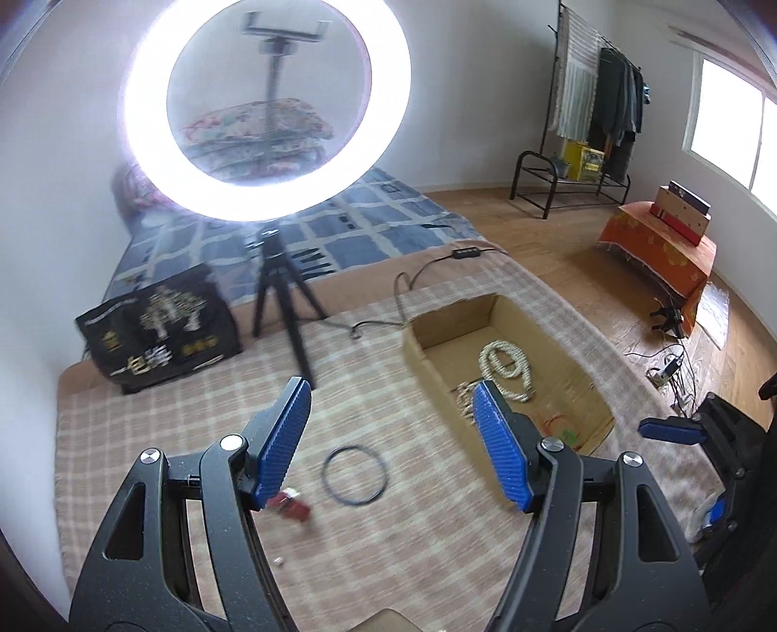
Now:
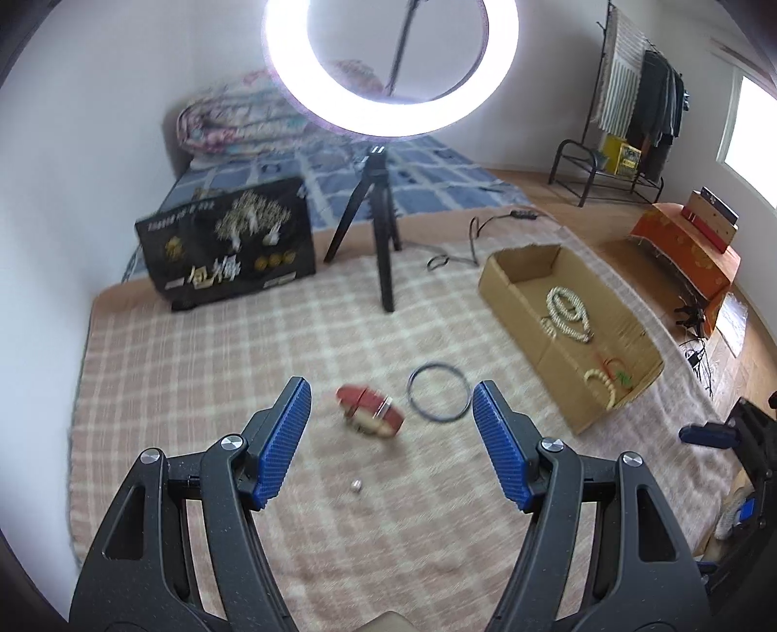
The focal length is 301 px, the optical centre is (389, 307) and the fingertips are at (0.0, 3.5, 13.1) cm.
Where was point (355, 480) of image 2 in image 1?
[277, 556]
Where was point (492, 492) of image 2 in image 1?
[407, 570]
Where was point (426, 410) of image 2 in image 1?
[340, 493]
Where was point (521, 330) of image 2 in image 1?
[441, 405]
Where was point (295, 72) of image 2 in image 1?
[163, 171]
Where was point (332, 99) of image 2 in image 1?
[206, 192]
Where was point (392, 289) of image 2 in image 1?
[309, 367]
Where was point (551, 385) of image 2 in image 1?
[478, 459]
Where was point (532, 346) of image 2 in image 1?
[453, 419]
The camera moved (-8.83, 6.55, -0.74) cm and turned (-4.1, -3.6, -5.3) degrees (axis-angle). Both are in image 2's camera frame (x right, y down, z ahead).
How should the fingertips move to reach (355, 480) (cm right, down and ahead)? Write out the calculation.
In image 1: (277, 556)
Lens distortion: too large to triangulate
Estimated depth ≈ 23.7 cm
Right of the camera ≈ -3.0 cm
Down from the camera ≈ 15.6 cm
Offset = (right, down, depth) - fingertips = (-3.0, 15.6, 23.7) - (0.0, 3.5, 13.1) = (-3.0, 12.1, 10.6) cm
Would the fingertips close on that exact spot? no
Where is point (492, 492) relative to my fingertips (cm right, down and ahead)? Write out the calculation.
In image 1: (407, 570)
Lens distortion: too large to triangulate
Estimated depth ≈ 23.0 cm
Right of the camera ≈ 9.7 cm
Down from the camera ≈ 17.4 cm
Offset = (right, down, depth) - fingertips = (9.7, 17.4, 23.0) - (0.0, 3.5, 13.1) = (9.7, 13.9, 9.9) cm
Would the fingertips close on that exact spot? no
